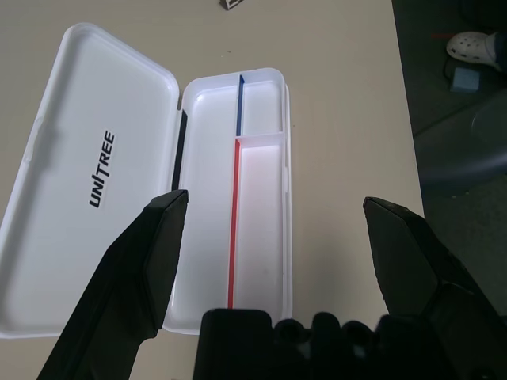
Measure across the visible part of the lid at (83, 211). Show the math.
True size ≈ 19.8 cm
Edges: (44, 335), (135, 51)
Apparent size = √((135 − 44)² + (335 − 51)²) = 298 px
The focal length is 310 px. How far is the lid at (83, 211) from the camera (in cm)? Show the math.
Distance = focal length × true size ÷ apparent size = 310 × 19.8 ÷ 298 = 20.6 cm
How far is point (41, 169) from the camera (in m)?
0.176
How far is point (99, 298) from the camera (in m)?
0.071
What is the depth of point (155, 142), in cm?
24.1
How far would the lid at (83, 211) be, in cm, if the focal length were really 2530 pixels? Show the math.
Distance = focal length × true size ÷ apparent size = 2530 × 19.8 ÷ 298 = 168.1 cm
